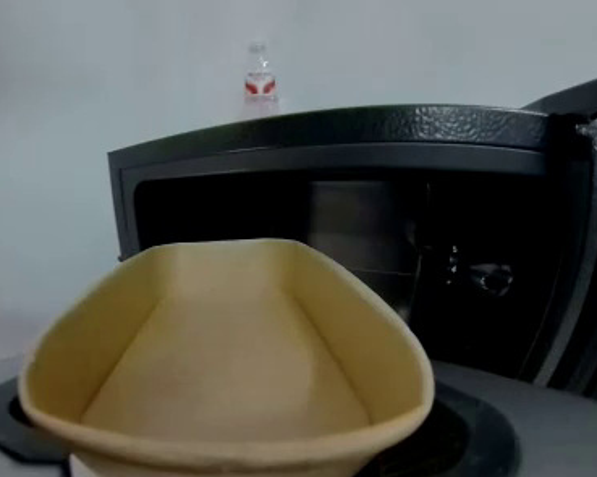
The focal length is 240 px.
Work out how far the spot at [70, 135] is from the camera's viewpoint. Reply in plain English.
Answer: The depth is 0.354 m.
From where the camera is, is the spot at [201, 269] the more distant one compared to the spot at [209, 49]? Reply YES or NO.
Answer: NO
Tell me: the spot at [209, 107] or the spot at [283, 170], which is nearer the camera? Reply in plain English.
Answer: Closer: the spot at [283, 170]
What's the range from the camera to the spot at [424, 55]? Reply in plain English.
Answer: Maybe 0.379 m.
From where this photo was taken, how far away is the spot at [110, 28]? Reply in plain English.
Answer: About 0.388 m.
